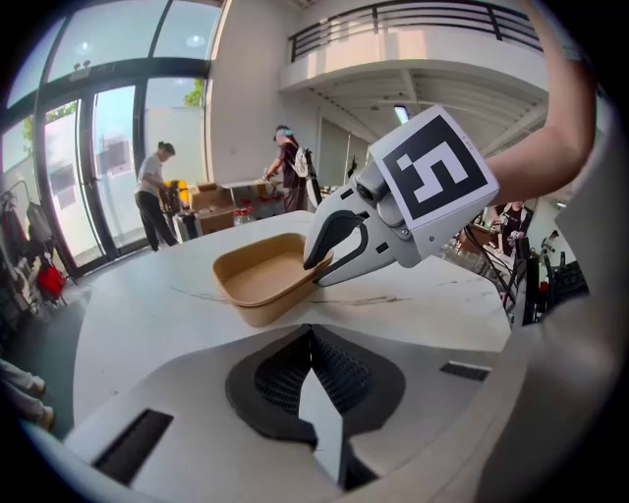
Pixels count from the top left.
I'm trying to figure out if the point at (332,273) or the point at (218,126) is closer to the camera. Which?
the point at (332,273)
What distance is the point at (341,160) from the camera at? Report lengths in meters.
4.20 m
Compare the depth of the point at (204,220) and the point at (367,131). Which is farther?
the point at (367,131)
Which is the closer of the two, the point at (368,183) or the point at (323,172)?
the point at (368,183)
In three-dimensional space, how far apart are the point at (367,131) and the point at (332,273)? Report lengths in meters.
6.34 m
What's the spatial distance between the point at (218,126) and the point at (368,183)? Report lengths in meters.
2.62 m
